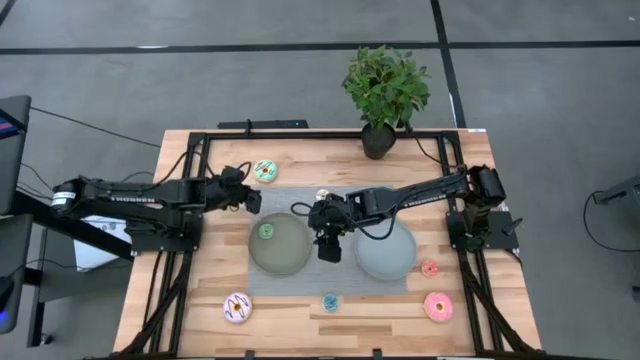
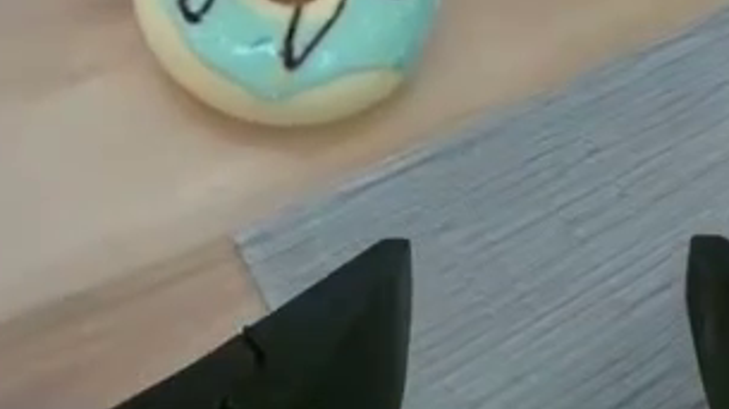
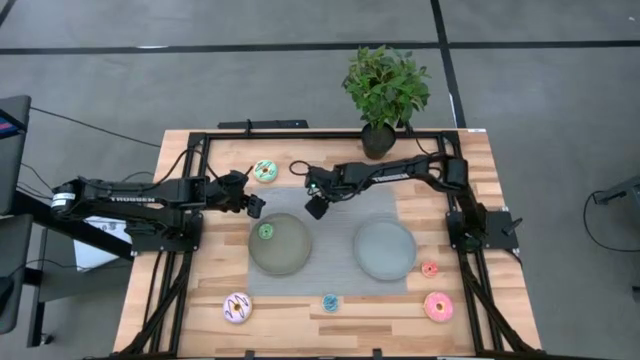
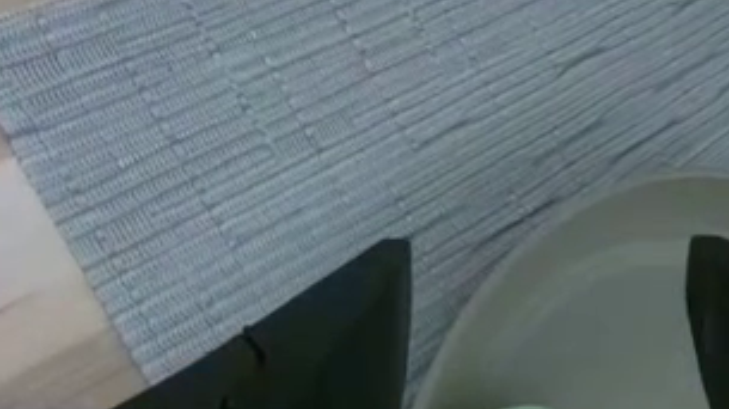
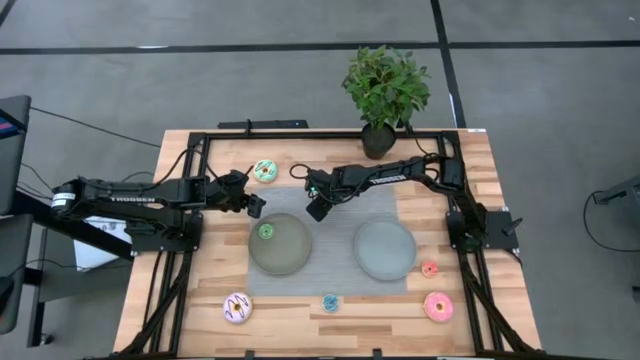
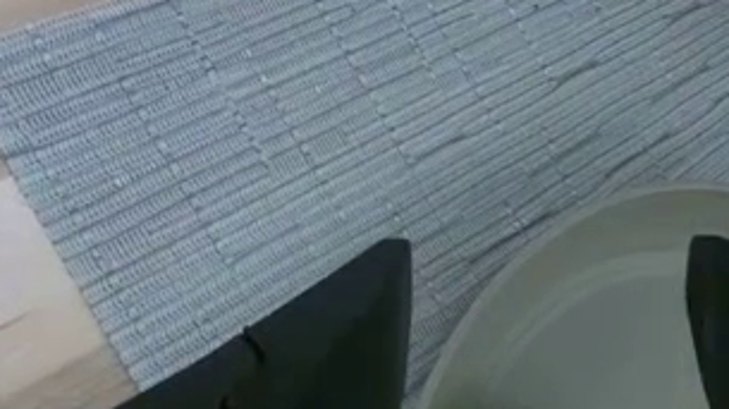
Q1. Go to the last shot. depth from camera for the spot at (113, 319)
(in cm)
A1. about 19.1 centimeters

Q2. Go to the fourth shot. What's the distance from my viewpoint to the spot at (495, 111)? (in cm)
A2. about 22.5 centimeters

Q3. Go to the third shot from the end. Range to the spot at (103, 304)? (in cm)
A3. about 18.9 centimeters

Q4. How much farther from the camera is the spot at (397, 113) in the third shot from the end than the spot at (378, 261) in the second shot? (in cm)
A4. 11.8 centimeters

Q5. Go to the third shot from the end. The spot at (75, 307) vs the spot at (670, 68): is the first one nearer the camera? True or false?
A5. true

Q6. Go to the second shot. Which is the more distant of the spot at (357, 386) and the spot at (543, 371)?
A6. the spot at (543, 371)

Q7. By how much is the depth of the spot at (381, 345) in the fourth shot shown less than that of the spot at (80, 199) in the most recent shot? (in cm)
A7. 10.4 centimeters

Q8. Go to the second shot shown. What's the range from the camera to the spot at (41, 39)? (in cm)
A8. about 23.0 centimeters

